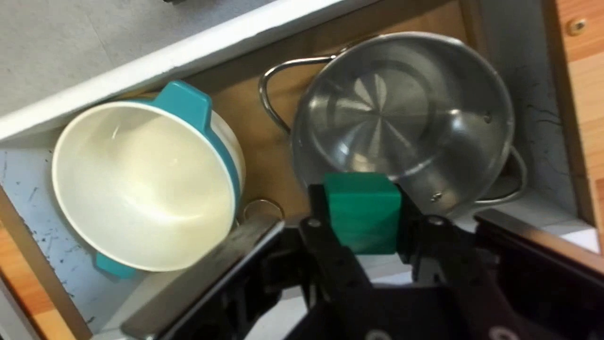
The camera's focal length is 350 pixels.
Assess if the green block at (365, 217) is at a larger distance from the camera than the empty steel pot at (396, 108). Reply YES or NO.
NO
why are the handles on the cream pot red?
they're not red, they're teal.
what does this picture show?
a gripper is holding a green block above an open drawer or box with two empty pots in it.
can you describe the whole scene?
a dark gripper holds a green block over a drawer-like container with two pots inside. the pot on the left is cream inside with teal handles, and the one on the right is shiny metal with wire-like handles. there's light wood at the sides and a grey surface at the top left.
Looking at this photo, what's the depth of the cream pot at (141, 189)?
approximately 11.7 inches
